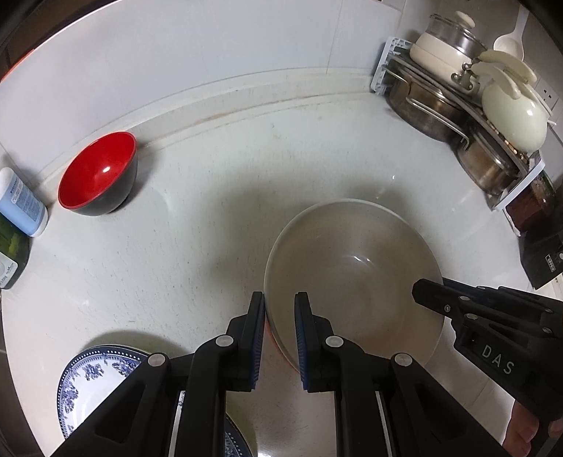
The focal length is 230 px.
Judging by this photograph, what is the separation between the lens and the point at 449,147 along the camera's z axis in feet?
1.252

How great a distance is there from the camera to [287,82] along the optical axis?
34.0 centimetres

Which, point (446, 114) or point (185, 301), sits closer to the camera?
point (185, 301)

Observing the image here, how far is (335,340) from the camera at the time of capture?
0.241ft

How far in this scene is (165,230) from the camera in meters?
0.223

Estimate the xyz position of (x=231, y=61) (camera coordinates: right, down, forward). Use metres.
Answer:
(-0.075, -0.257, 0.268)

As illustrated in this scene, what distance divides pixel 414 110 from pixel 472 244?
286mm

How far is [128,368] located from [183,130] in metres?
0.329

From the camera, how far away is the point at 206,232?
0.227 metres

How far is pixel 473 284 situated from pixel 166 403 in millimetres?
350

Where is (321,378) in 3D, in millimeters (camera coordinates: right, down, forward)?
(13, 49, 61)

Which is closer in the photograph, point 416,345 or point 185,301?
point 416,345

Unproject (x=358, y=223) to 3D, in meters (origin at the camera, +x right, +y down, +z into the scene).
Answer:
(0.057, -0.004, 0.161)

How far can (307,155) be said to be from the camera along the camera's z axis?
297 millimetres

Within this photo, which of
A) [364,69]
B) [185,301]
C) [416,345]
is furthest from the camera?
[364,69]

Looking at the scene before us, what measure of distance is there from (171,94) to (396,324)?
0.392 m

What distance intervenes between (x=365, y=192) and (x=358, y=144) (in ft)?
0.329

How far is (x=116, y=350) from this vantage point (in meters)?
0.134

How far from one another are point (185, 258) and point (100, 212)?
11.8 cm

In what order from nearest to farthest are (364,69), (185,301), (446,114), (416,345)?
1. (416,345)
2. (185,301)
3. (446,114)
4. (364,69)

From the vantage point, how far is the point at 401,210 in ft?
0.873

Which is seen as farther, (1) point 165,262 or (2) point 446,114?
(2) point 446,114

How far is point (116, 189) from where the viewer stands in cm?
18.8
